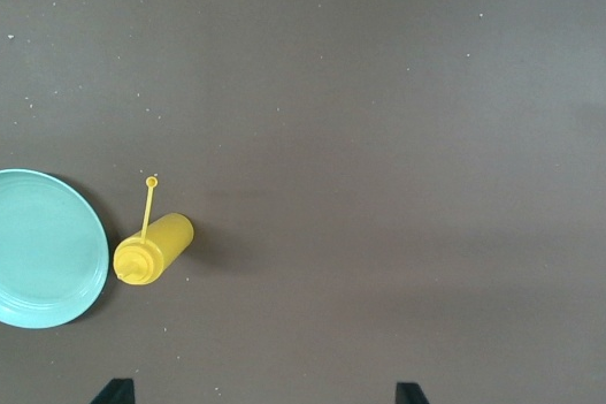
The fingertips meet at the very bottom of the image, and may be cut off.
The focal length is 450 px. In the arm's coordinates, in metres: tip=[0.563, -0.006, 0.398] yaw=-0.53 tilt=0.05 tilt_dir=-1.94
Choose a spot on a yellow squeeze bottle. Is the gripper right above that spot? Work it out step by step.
Yellow squeeze bottle: at (148, 251)
Going straight down, the gripper lands at: (284, 223)
Gap right in the picture ≈ -0.124 m
Gap up in the picture ≈ -0.002 m
Picture right, in the arm's axes = (cos(yaw), sin(yaw)) = (cos(-0.53), sin(-0.53)) = (0.863, -0.506)
Picture up, in the arm's axes = (-sin(yaw), cos(yaw)) = (0.506, 0.863)
Move = gap right × picture right + gap up × picture up = -0.124 × (0.863, -0.506) + (-0.002) × (0.506, 0.863) = (-0.108, 0.061) m
New position = tip + move = (0.563, -0.006) + (-0.108, 0.061) = (0.455, 0.055) m
Length of the move = √((-0.108)² + 0.061²) = 0.124 m
Lined up (within 0.02 m)? 0.124 ≥ 0.02, so no
